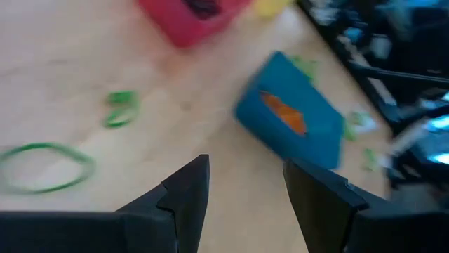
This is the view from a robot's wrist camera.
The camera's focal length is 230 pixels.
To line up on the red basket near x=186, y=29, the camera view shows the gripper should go up.
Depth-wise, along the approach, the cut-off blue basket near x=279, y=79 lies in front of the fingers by 31.6 cm.
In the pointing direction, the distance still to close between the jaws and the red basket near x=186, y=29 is 23.3 cm.
